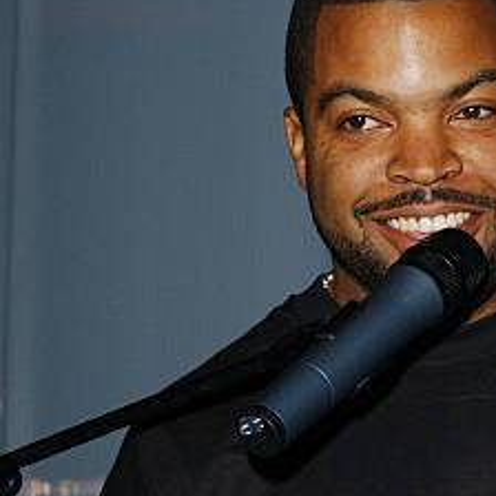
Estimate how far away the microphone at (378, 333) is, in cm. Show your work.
Edge pixels: (253, 460), (477, 243)
True size across the view ≈ 15.0 cm
Size in pixels = sqrt((477 - 253)^2 + (460 - 243)^2) = 312 px
Focal length ≈ 6360 px
Depth = focal length * true size / size in pixels = 6360 * 15.0 / 312 = 305.8 cm
